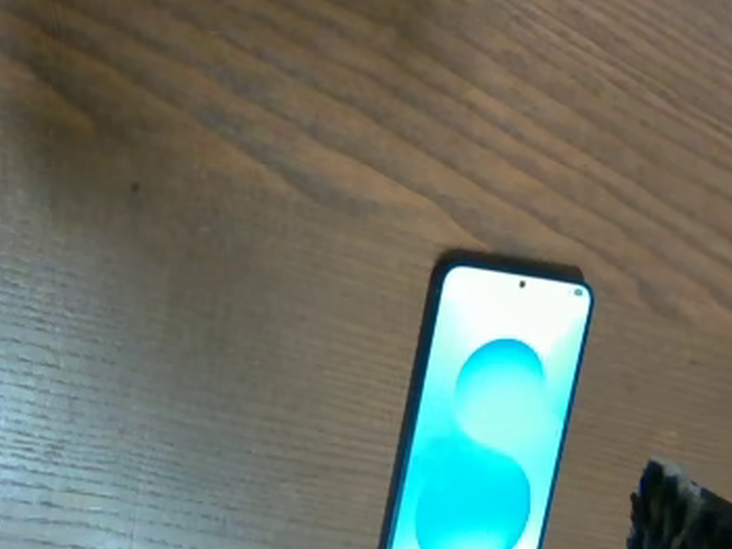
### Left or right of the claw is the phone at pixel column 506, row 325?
To bring the tool in line with the phone at pixel column 506, row 325, nudge it right.

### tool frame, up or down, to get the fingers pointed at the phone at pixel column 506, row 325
In gripper coordinates, the vertical direction toward the phone at pixel column 506, row 325 is down.

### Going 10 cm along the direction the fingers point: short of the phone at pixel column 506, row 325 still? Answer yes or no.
Yes

